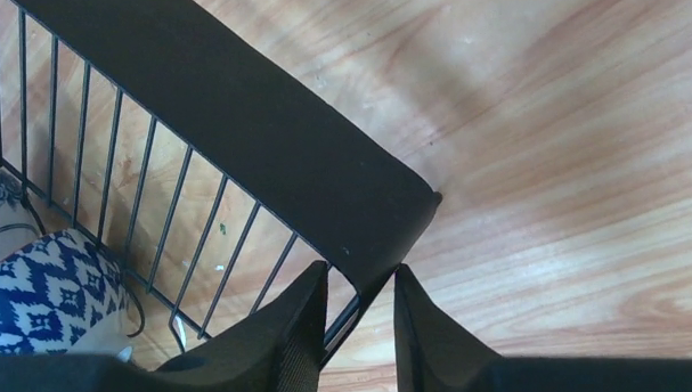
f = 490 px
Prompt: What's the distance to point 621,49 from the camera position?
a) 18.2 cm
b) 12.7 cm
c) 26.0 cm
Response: b

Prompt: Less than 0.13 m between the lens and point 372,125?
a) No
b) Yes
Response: a

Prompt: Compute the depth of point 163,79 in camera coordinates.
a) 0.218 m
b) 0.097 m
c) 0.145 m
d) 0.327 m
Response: c

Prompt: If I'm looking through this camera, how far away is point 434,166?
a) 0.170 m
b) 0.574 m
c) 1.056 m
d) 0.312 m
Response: a

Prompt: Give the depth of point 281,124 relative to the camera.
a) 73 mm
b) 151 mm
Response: b

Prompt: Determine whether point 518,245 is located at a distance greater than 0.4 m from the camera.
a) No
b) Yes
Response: a

